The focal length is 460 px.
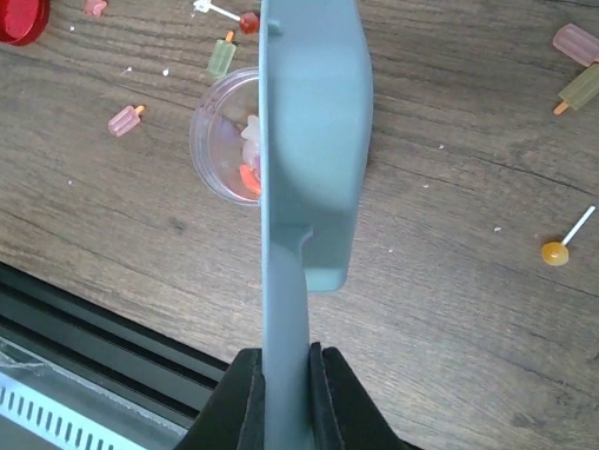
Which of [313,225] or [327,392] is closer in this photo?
[327,392]

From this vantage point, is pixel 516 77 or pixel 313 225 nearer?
pixel 313 225

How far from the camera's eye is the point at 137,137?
361 mm

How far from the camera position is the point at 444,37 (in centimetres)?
29.8

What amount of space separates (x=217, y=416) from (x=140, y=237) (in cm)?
32.2

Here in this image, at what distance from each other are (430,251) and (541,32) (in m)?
0.152

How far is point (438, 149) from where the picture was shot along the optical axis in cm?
30.3

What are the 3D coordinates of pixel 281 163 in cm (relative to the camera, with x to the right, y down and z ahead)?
(-0.4, -1.3, 9.6)

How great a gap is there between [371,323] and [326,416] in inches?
10.30

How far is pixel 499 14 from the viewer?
11.37 inches

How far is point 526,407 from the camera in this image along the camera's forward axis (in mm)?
300

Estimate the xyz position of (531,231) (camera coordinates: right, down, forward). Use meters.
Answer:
(0.145, 0.004, 0.292)

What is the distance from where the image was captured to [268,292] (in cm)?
9.2

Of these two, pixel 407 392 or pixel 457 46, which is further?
pixel 407 392

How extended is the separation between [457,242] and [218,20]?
0.235 meters

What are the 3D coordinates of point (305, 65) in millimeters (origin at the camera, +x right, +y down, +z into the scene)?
(1, -32, 91)

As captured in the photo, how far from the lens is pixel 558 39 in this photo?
279mm

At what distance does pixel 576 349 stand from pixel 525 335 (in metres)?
0.029

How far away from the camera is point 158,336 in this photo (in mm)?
369

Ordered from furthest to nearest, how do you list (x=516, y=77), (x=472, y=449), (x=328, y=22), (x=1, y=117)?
(x=1, y=117) > (x=472, y=449) > (x=516, y=77) > (x=328, y=22)

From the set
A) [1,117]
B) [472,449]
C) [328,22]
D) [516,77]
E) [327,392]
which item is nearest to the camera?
[327,392]

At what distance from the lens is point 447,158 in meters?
0.302

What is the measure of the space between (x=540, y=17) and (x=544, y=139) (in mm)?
76
